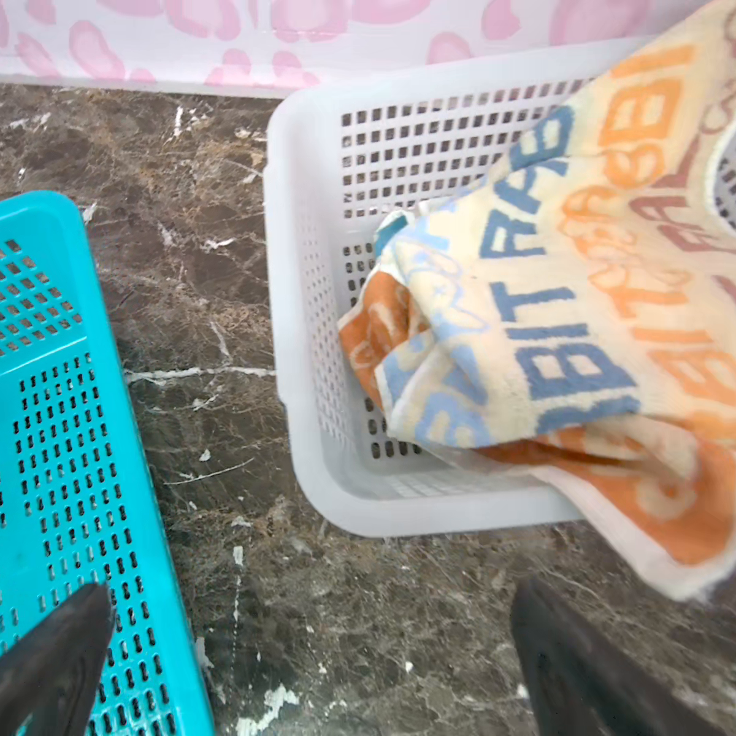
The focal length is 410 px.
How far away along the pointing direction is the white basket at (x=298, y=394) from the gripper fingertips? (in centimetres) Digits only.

11.4

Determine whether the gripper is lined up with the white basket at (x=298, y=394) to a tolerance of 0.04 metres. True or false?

True.

